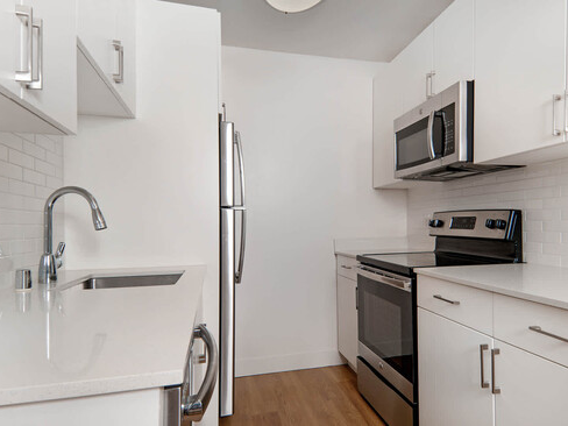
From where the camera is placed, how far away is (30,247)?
1.54 metres

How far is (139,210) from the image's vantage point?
184 cm

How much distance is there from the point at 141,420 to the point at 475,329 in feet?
3.86

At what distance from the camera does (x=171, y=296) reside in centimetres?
114

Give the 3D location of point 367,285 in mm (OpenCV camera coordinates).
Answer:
(510, 441, 2285)

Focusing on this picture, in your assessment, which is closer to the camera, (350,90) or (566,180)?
(566,180)

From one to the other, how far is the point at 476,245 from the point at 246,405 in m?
1.67

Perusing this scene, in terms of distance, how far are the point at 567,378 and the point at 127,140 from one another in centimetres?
191

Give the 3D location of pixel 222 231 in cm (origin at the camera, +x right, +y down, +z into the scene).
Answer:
(-29, 9, 189)

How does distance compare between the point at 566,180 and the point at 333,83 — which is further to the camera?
the point at 333,83

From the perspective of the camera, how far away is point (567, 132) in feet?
4.15

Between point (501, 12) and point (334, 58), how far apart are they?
1584 millimetres

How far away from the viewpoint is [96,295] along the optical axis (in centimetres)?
117

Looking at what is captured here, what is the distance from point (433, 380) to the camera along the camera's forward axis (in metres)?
1.59

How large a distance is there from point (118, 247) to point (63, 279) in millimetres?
342

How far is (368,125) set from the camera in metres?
3.07

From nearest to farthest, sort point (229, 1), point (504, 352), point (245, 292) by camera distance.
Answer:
point (504, 352) < point (229, 1) < point (245, 292)

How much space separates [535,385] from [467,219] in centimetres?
121

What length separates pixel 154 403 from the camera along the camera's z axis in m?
0.59

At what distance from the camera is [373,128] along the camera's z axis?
3062 millimetres

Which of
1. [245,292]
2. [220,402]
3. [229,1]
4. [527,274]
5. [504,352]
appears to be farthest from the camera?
[245,292]

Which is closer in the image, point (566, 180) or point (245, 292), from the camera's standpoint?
point (566, 180)

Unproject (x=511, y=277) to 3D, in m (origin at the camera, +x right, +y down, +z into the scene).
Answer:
(0.87, 0.25, 1.39)
